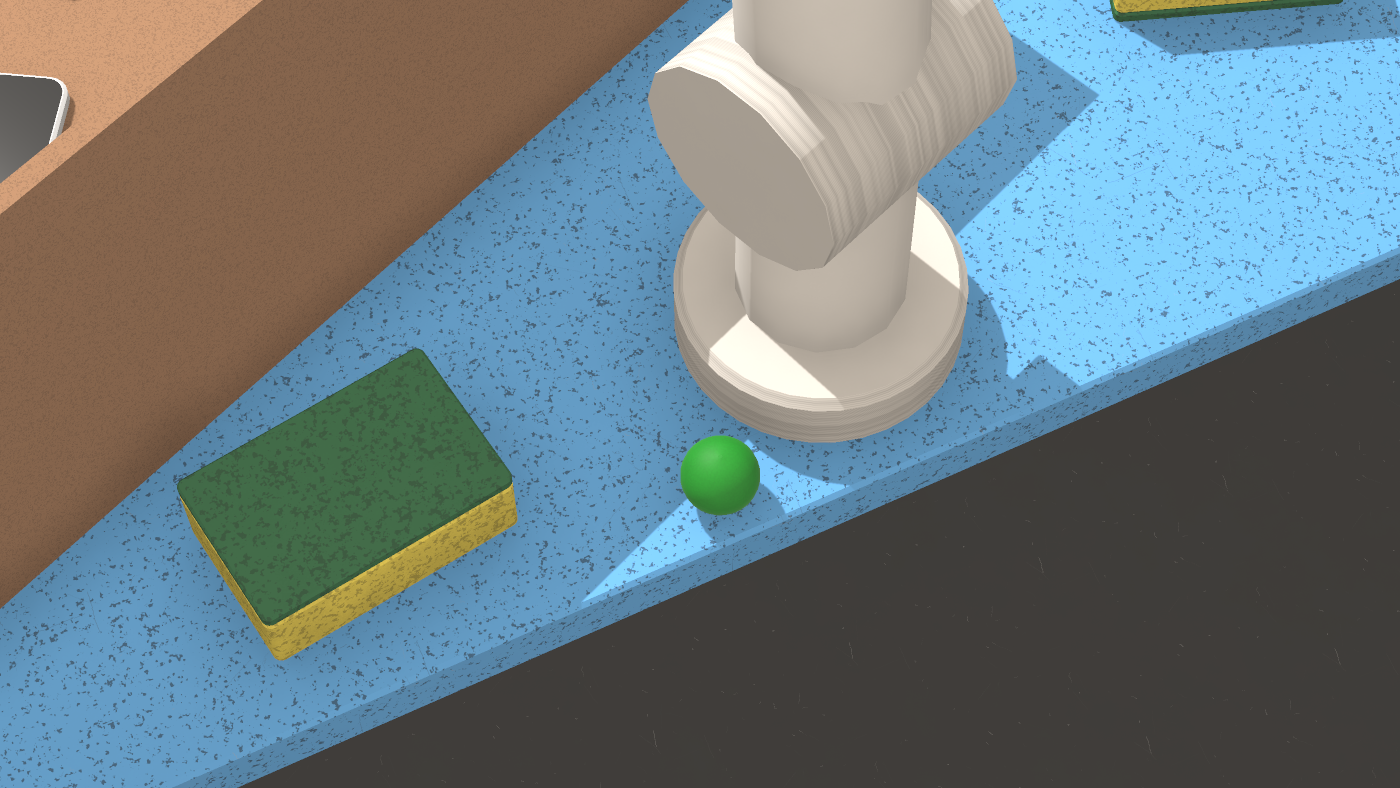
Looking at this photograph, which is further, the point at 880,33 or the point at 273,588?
the point at 273,588

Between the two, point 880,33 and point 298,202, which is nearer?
point 880,33

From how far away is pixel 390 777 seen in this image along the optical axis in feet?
6.82

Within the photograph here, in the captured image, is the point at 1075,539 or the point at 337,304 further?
the point at 1075,539

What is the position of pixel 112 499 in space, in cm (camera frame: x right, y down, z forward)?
(-24.3, 4.4, 114.7)

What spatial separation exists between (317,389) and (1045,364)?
0.31 meters

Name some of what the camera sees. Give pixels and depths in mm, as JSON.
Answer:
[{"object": "sponge", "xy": [349, 503], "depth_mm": 1107}]

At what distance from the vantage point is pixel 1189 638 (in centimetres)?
213.2

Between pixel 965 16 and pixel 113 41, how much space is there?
442 millimetres

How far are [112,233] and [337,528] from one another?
0.509 feet

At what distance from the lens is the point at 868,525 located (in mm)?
2181

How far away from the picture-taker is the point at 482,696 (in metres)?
2.11

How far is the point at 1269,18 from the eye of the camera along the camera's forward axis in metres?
1.27

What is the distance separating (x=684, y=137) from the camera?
1044 mm

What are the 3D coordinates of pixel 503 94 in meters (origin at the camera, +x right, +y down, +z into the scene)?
(-0.085, -0.129, 1.195)

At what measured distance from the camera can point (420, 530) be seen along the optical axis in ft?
3.61

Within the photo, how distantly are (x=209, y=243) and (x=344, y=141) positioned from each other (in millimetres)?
72

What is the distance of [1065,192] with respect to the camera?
1226 millimetres
